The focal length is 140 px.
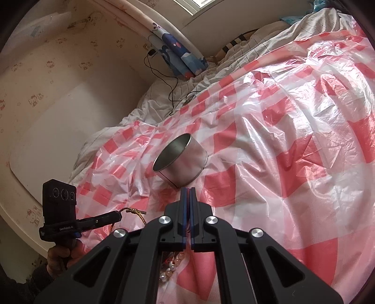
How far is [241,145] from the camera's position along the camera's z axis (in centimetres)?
20.3

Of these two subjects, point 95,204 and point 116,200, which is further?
point 116,200

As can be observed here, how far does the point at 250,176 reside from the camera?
15.6 cm

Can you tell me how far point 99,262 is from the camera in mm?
48

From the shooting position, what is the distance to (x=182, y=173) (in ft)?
0.78

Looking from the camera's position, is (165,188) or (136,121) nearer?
(165,188)

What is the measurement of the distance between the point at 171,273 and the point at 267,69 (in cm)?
50.4

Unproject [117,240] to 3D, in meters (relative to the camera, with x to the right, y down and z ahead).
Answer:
(-0.037, 0.044, 0.060)

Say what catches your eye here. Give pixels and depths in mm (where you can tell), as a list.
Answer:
- blue whale-print curtain (180,54): 754 mm
- black charging cable (172,91)
- gold cord bracelet (136,212)

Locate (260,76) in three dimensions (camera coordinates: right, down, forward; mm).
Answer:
(206, -230, 324)

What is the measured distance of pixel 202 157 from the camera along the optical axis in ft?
0.82

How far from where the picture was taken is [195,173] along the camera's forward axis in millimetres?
241

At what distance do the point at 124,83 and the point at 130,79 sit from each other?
0.08m

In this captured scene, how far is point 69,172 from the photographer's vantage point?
2.107ft

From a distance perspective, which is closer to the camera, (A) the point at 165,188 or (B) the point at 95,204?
(A) the point at 165,188

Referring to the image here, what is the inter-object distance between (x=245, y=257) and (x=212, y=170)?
16.0 centimetres

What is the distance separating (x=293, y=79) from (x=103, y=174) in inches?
24.00

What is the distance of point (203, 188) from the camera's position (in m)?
0.21
